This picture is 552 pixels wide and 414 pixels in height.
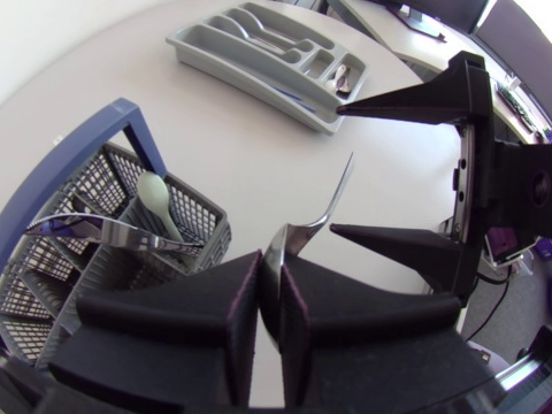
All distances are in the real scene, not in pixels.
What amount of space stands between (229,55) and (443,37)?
4.028 feet

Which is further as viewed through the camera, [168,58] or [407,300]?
[168,58]

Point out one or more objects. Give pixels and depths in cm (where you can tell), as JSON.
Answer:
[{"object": "basket", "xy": [47, 276]}, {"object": "organizer", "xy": [254, 58], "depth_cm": 42.9}, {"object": "pale spoon", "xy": [155, 197], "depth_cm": 19.5}]

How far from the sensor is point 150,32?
0.46 meters

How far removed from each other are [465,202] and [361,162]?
0.30 metres

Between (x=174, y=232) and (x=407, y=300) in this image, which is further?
(x=174, y=232)

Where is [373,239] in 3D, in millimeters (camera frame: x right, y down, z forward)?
(52, 18, 132)

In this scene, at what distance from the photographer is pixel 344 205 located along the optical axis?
0.38 m

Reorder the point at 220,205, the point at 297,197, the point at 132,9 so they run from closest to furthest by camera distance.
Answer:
the point at 220,205, the point at 297,197, the point at 132,9

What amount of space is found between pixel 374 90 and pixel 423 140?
162mm

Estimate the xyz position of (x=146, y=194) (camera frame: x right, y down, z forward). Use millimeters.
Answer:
(-103, -8, 191)

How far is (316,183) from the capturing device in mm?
380

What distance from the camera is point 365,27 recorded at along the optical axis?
2.476 feet

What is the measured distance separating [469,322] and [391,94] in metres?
1.64

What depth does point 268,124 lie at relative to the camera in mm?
407

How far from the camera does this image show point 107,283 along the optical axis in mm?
197

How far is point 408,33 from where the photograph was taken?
32.17 inches

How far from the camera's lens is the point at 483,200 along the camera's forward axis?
0.367 ft
